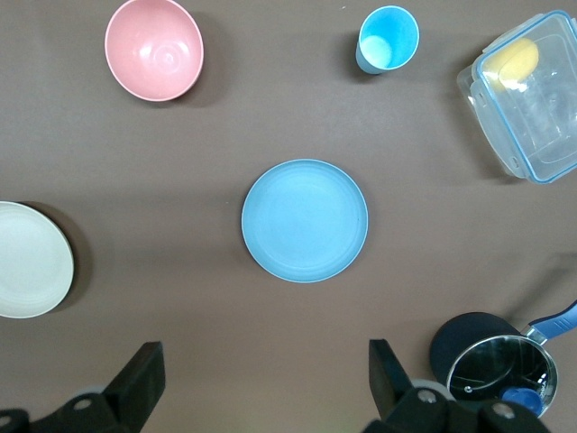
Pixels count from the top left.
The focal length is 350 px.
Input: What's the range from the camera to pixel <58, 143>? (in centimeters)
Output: Pixel <58, 143> sits about 54.7 cm away.
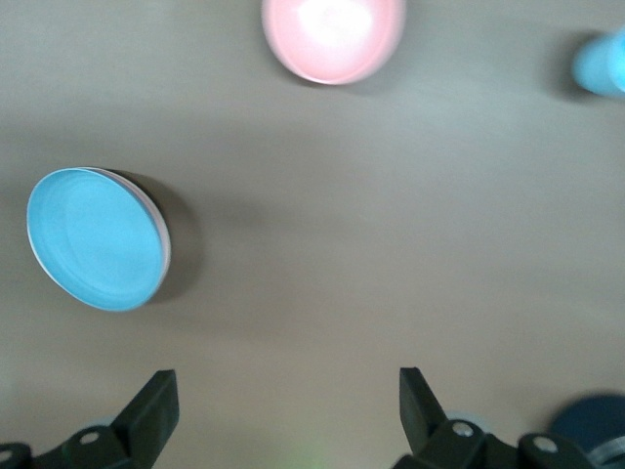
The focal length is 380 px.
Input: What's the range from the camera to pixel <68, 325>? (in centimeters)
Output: Pixel <68, 325> sits about 59.1 cm away.
